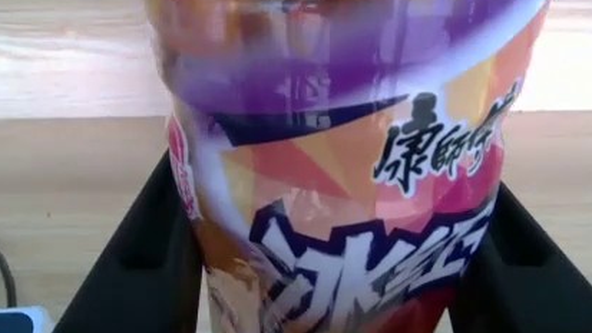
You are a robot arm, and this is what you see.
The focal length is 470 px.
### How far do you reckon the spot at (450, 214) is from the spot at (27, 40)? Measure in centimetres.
Just about 48.3 cm.

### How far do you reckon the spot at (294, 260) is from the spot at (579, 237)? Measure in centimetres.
Just about 32.8 cm.

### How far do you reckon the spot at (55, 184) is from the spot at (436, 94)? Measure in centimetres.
Just about 39.6 cm.

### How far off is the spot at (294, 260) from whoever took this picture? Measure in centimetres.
It's 7.7 cm away.

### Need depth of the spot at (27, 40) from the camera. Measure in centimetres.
The camera is 44.3 cm from the spot at (27, 40).

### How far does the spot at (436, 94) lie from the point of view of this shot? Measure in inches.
It's about 2.5 in away.

